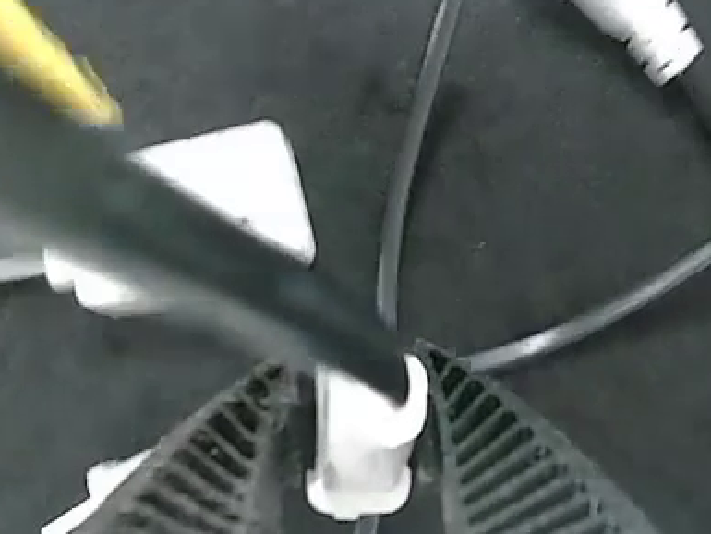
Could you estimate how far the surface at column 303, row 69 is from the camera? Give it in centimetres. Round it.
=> I'd estimate 21 centimetres.
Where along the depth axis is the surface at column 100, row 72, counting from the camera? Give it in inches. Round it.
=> Looks like 8 inches.
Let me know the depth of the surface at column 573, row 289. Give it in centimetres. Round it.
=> I'd say 19 centimetres.
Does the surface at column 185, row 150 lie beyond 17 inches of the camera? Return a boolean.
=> False
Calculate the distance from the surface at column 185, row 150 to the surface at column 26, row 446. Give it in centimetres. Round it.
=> Approximately 7 centimetres.
